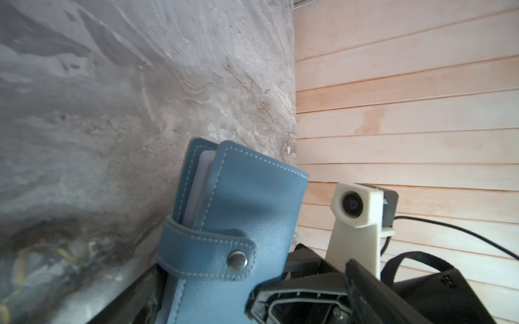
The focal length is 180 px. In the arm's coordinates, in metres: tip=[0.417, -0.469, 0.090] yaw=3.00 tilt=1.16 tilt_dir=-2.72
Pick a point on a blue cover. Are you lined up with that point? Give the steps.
Blue cover: at (253, 198)
Spot straight below the gripper: (246, 270)
Error right in the picture ≈ 0.000 m
Error up in the picture ≈ 0.035 m
Picture right, in the arm's axes = (cos(yaw), sin(yaw)) = (cos(3.00), sin(3.00)) = (-0.990, 0.141)
Picture up, in the arm's axes = (-sin(yaw), cos(yaw)) = (-0.141, -0.990)
Move = error right · picture right + error up · picture up = 0.000 · (-0.990, 0.141) + 0.035 · (-0.141, -0.990) = (-0.005, -0.035) m
New position = tip + move = (0.417, -0.469) + (-0.005, -0.035) = (0.412, -0.504) m
Distance to move = √((-0.005)² + (-0.035)²) = 0.035 m
Lined up (within 0.02 m)? 0.035 ≥ 0.02, so no
